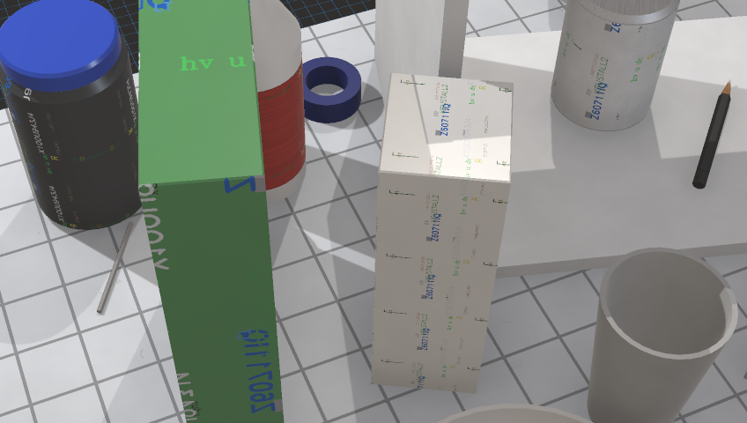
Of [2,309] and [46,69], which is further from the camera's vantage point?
[2,309]

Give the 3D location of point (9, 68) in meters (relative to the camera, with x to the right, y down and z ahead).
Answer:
(-0.217, -0.085, 0.700)

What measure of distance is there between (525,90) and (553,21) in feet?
0.324

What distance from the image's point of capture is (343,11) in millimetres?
2296

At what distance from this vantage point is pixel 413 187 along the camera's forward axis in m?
0.585

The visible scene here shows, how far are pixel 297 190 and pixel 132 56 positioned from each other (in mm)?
1452

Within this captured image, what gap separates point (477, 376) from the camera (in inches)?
28.08

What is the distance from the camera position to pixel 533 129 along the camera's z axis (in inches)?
33.74

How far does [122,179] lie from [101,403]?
15.0 centimetres

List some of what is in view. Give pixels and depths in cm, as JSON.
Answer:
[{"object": "cup", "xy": [661, 320], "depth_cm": 69.6}, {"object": "jar", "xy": [73, 110], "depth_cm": 71.2}]

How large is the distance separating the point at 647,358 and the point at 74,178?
377mm

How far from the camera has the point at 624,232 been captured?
0.798 metres

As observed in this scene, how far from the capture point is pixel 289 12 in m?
0.745

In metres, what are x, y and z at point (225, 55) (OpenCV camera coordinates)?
(-0.066, -0.069, 0.520)

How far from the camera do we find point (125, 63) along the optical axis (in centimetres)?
72.9

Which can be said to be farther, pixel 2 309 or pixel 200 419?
pixel 2 309

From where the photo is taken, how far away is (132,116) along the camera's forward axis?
0.757 meters

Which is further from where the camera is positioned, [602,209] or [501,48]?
[501,48]
